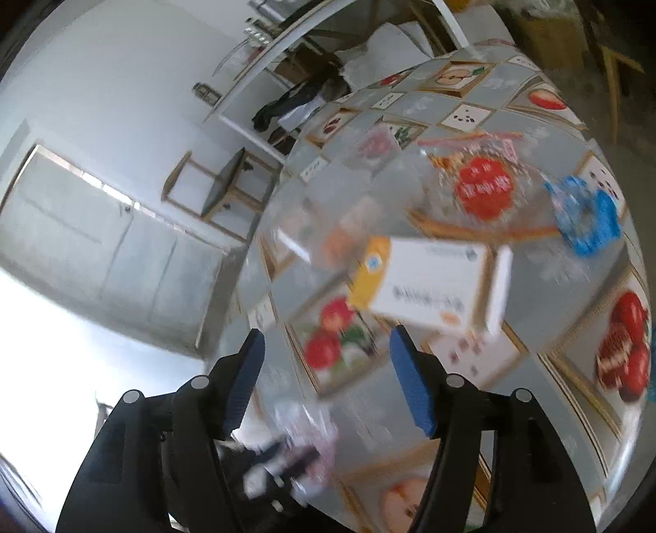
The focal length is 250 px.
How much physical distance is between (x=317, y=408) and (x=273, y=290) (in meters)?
0.19

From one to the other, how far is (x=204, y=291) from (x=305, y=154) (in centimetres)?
160.8

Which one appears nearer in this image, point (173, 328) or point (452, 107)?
point (452, 107)

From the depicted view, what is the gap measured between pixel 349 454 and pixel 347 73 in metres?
1.35

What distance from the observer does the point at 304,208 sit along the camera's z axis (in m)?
0.40

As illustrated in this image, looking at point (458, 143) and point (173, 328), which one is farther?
point (173, 328)

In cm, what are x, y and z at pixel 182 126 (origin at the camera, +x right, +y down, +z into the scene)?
(-100.7, -101.7, 135.4)

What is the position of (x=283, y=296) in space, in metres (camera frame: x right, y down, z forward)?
(-0.056, 0.034, 0.339)

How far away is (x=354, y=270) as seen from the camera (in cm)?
27.0

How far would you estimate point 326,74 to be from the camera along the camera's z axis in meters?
1.01

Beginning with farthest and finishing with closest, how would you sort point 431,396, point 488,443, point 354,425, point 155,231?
point 155,231, point 354,425, point 488,443, point 431,396

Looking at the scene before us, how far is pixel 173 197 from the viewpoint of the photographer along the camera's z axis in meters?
1.36

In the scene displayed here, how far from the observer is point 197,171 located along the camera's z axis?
4.785ft

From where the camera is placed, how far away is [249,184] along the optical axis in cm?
170.2

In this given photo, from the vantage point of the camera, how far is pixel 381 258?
21.0 centimetres

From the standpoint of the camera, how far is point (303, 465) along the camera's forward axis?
183mm

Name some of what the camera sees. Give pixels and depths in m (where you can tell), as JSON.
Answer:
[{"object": "yellow-and-white carton", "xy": [427, 287], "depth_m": 0.170}, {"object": "blue wrapper", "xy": [582, 222]}, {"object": "plastic bag", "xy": [308, 435], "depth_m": 0.200}]

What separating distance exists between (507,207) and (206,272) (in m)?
1.95
